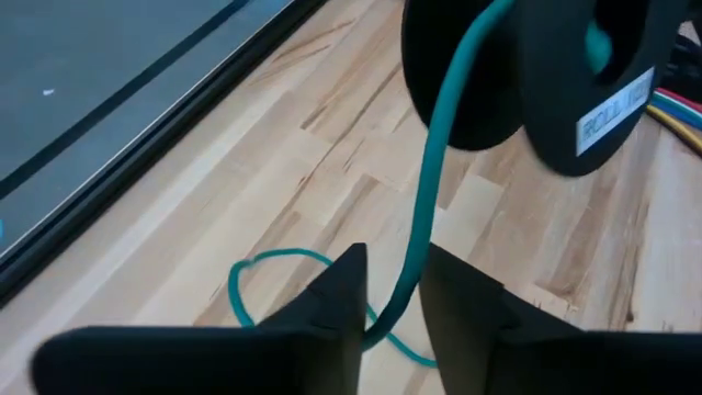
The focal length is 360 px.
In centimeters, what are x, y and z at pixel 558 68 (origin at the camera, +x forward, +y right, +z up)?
(7.1, 4.1, 2.7)

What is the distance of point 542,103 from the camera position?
0.07m

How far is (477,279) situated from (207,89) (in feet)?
1.25

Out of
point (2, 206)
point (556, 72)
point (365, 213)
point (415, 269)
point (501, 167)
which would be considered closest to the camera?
point (556, 72)

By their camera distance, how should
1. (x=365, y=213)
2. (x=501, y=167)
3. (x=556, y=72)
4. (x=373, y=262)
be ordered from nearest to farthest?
(x=556, y=72), (x=373, y=262), (x=365, y=213), (x=501, y=167)

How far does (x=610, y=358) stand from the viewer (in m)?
0.04

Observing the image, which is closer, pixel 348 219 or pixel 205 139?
pixel 348 219

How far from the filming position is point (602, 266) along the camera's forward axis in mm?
309

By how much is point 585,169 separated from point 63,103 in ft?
6.44

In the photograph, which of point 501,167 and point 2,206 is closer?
point 501,167

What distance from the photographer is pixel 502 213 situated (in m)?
0.33

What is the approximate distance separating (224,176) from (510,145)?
0.30 meters

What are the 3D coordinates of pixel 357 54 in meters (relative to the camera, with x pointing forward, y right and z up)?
(0.439, 0.003, 0.181)

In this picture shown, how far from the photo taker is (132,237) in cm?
31.8

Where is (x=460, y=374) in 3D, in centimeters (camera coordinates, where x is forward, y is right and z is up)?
(7.3, 2.2, -3.6)

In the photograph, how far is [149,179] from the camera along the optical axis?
1.139 ft

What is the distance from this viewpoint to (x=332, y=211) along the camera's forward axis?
333 millimetres

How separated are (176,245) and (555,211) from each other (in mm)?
352

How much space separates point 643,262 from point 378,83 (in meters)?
0.31

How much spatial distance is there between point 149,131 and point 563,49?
37.5cm

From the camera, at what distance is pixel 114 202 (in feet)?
1.10

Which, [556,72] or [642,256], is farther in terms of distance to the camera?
[642,256]

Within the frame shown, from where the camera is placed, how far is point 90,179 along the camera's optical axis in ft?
1.06
